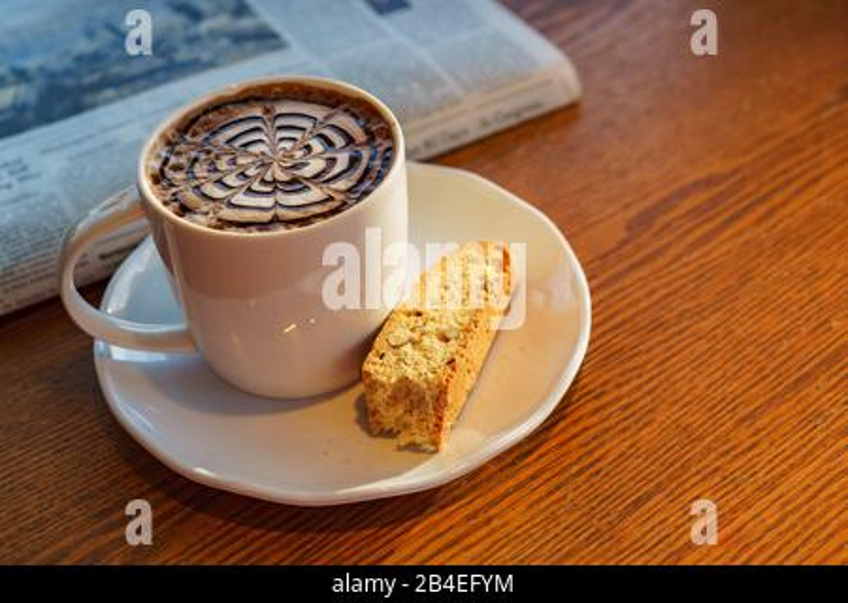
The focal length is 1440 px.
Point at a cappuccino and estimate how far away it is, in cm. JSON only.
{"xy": [272, 159], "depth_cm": 46.6}
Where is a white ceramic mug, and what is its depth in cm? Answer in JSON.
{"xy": [249, 277], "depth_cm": 44.2}
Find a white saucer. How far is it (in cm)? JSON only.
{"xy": [332, 421], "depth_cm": 47.3}
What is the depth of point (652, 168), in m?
0.577
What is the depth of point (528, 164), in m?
0.586
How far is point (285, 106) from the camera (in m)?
0.487
